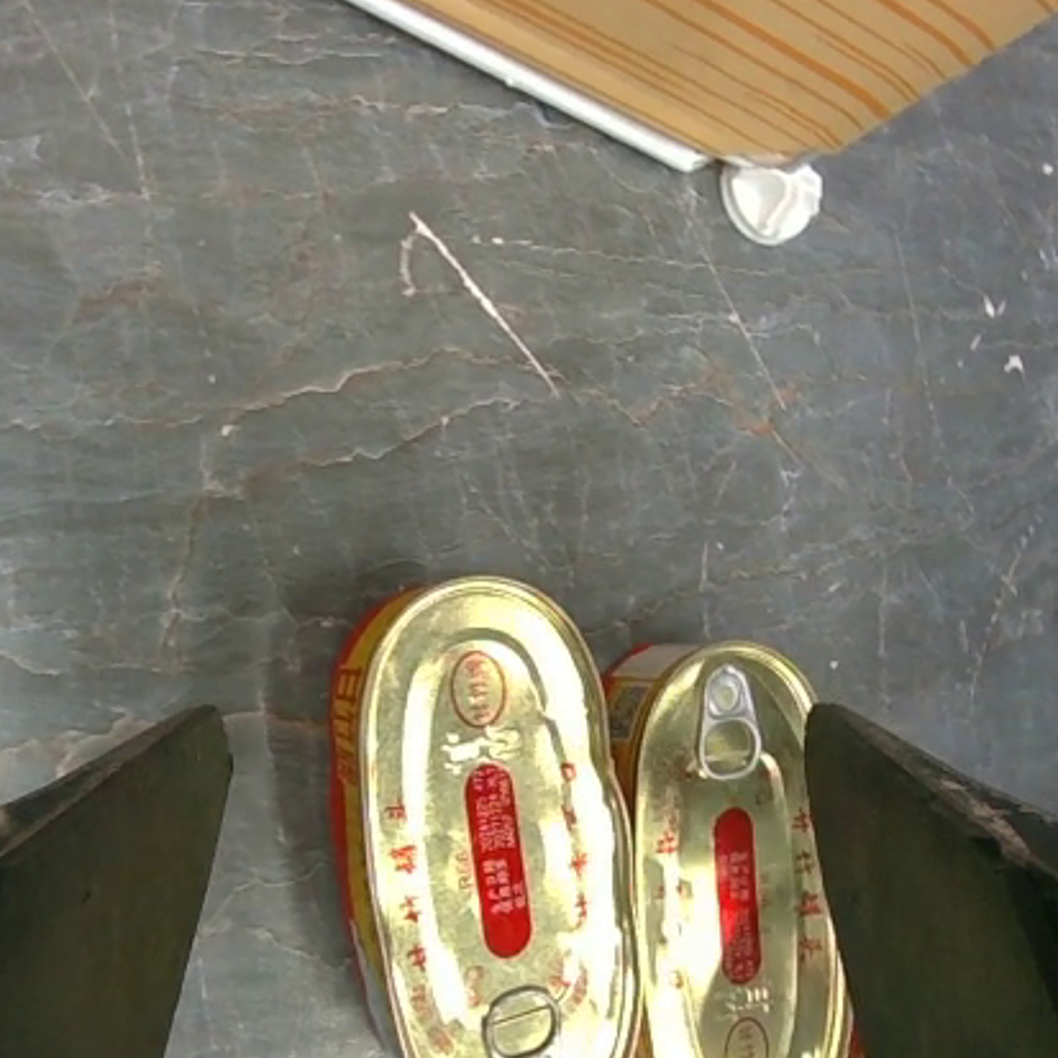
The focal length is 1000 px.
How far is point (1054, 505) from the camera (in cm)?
40.7
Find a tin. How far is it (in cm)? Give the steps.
Position in the image: (477, 803)
Opposite edges: (345, 891), (628, 846)
Apparent span = √((628 − 345)² + (891 − 846)²) = 287 px
Physical span ≈ 7.5 cm
Depth = focal length × physical span / apparent span = 1000 × 7.5 / 287 = 26.1 cm
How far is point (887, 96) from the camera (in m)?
0.288
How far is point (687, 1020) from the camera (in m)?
0.274
